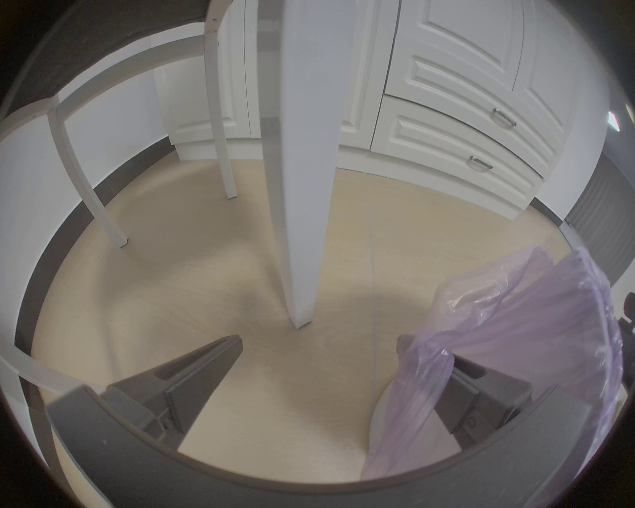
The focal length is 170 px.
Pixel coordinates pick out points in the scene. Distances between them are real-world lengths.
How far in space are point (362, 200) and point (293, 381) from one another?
1.415ft

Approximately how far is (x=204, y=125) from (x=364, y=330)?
30.73 inches

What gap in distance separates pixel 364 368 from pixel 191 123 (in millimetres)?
865

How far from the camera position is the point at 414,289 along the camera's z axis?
0.938 feet

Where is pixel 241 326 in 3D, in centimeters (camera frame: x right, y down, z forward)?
(-11.1, 10.4, 22.7)

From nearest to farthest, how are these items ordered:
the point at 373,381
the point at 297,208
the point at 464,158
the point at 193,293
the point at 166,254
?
the point at 297,208 < the point at 373,381 < the point at 193,293 < the point at 166,254 < the point at 464,158

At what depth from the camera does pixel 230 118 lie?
441mm

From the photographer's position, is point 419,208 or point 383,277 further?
point 419,208

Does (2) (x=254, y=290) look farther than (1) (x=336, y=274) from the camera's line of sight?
No

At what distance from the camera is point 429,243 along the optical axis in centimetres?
36.3

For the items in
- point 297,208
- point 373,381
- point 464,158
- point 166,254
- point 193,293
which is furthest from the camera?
point 464,158

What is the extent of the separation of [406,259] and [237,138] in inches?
25.69

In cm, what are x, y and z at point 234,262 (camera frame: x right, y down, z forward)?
(-15.1, 1.3, 29.4)

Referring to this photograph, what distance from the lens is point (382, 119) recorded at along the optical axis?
40.1 cm

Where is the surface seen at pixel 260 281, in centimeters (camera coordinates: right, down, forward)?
(-9.5, 4.4, 27.6)

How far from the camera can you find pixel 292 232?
8.6 centimetres

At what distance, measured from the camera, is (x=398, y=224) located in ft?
1.307

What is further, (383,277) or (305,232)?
(383,277)

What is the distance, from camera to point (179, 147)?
52.5 cm

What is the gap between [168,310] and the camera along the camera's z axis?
8.78 inches

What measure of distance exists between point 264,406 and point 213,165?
71.9cm

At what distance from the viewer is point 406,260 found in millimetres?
327

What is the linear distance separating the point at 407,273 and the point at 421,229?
0.527 ft
